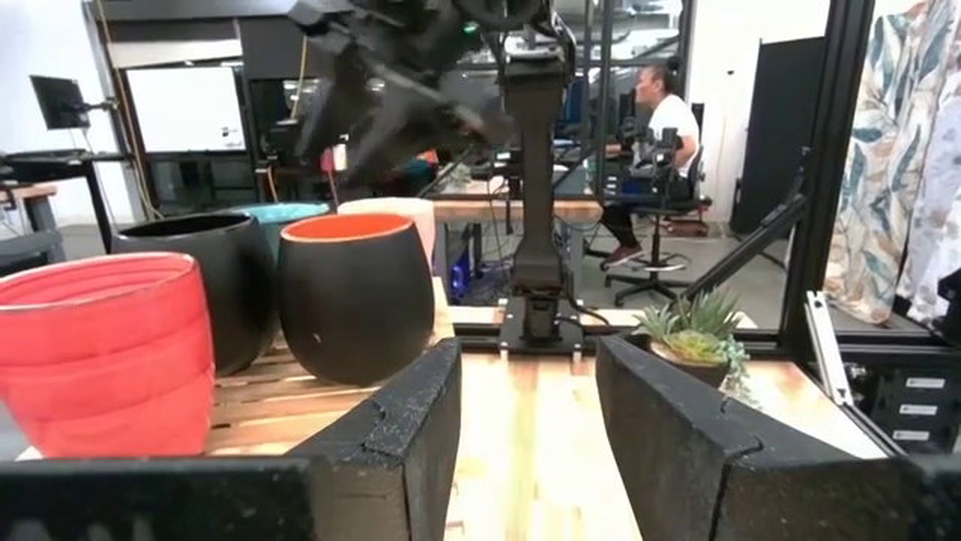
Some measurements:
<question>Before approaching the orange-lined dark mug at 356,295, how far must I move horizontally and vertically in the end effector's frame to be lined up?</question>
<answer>left by 93 mm; down by 63 mm</answer>
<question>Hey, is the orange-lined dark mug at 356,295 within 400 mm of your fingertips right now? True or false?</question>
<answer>true</answer>
